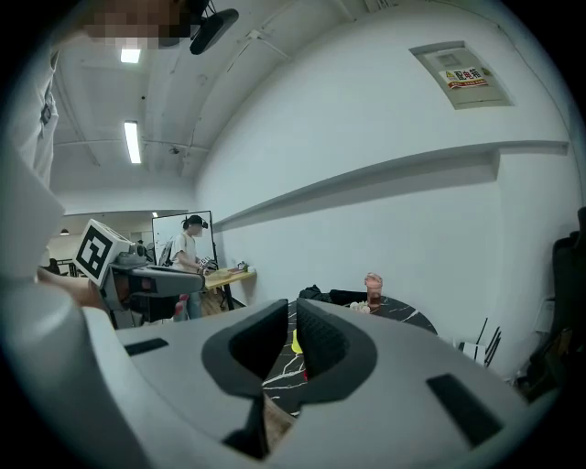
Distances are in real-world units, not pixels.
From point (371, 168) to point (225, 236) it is 2.32 metres.
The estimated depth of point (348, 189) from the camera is 0.86 metres.
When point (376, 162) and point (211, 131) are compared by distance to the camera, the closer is point (376, 162).
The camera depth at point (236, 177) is 1.57 metres.
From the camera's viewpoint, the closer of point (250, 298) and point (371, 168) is point (371, 168).
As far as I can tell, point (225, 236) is 2.28 metres from the camera.
